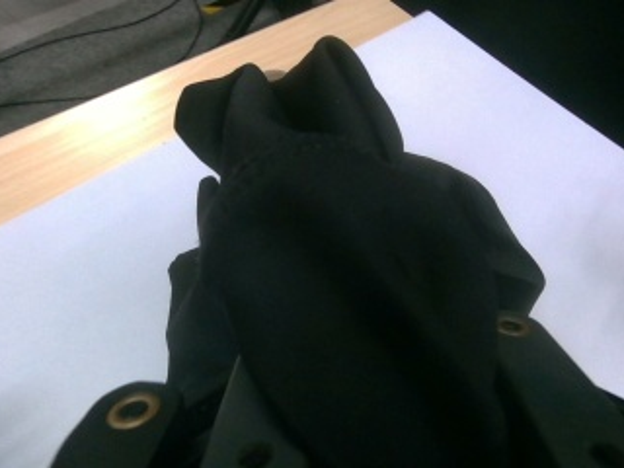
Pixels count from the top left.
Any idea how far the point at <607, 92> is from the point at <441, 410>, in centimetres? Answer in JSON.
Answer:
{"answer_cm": 66.3}
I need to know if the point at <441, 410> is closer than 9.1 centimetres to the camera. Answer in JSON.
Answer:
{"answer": true}
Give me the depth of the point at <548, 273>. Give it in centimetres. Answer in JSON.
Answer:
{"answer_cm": 37.5}
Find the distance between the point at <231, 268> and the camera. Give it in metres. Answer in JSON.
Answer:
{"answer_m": 0.074}
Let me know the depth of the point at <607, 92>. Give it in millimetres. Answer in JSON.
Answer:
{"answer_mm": 554}
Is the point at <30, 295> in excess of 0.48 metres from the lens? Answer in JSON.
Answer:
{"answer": false}
